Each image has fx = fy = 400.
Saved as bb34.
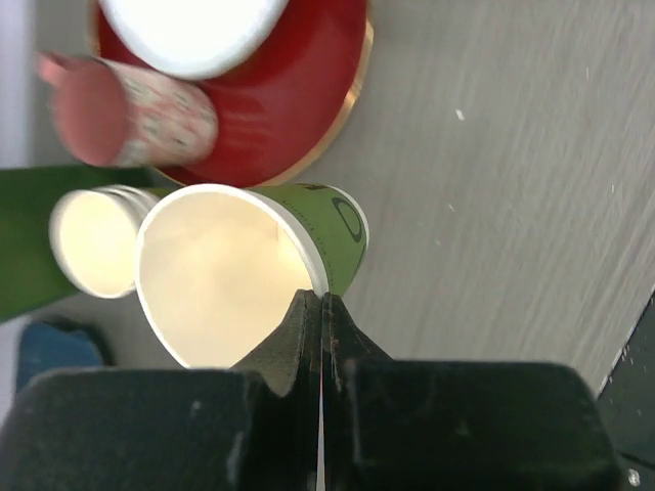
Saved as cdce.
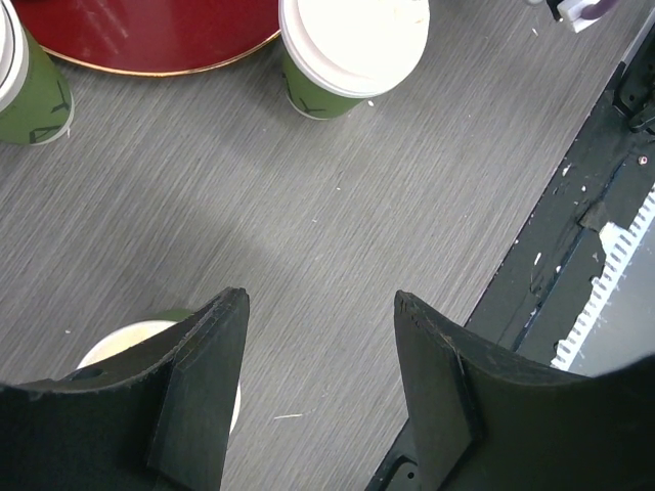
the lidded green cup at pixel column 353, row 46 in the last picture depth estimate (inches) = 8.8
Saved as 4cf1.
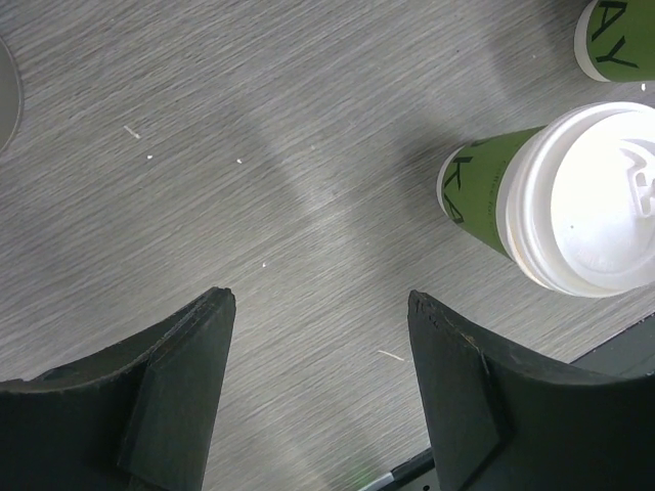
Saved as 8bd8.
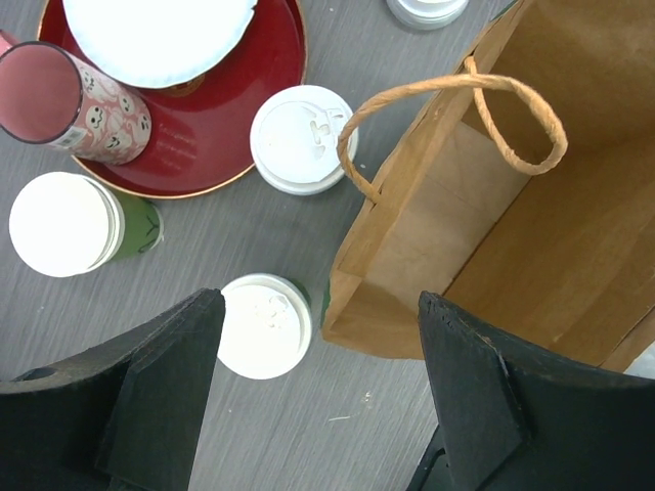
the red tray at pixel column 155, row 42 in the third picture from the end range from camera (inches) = 12.0
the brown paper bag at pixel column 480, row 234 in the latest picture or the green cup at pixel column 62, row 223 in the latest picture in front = green cup
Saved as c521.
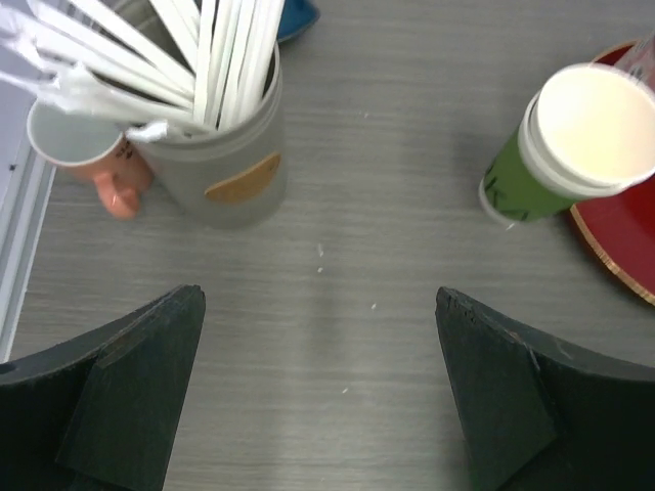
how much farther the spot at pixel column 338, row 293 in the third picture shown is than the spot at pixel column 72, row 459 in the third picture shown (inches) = 9.5
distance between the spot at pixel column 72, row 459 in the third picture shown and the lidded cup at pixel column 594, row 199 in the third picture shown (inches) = 8.0
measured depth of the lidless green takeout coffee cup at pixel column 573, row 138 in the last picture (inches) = 10.0
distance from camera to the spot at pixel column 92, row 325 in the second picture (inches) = 12.1
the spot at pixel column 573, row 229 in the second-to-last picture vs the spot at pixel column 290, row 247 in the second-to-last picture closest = spot at pixel column 573, row 229 in the second-to-last picture
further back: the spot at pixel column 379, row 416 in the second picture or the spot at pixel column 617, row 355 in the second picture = spot at pixel column 617, row 355 in the second picture
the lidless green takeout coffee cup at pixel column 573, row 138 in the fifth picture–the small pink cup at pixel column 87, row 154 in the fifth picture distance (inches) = 13.2
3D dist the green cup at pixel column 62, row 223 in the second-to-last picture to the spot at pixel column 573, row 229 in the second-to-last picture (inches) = 15.6
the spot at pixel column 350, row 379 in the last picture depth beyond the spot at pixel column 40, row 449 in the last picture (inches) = 10.4
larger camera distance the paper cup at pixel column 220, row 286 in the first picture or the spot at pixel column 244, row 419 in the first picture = paper cup at pixel column 220, row 286 in the first picture
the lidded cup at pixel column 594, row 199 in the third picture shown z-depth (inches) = 7.0
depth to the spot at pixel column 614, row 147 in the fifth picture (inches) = 10.0
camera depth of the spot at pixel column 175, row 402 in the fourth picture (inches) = 4.0
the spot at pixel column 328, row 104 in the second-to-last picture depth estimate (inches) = 12.6
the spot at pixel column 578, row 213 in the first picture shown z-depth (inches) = 13.1
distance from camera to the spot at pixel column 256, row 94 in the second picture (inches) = 12.9
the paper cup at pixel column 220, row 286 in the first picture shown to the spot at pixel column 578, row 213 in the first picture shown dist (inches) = 11.7
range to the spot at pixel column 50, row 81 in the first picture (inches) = 13.2
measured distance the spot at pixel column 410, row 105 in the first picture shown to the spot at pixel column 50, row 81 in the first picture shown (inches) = 12.2
